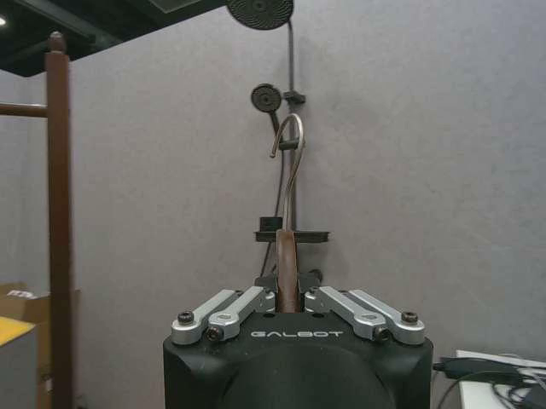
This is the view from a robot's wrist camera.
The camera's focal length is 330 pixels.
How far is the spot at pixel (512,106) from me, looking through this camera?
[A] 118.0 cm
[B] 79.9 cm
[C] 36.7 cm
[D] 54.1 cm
[B]
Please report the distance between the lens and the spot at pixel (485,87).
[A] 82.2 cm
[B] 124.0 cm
[A]
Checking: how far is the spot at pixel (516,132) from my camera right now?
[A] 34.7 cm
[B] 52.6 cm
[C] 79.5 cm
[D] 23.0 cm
[C]
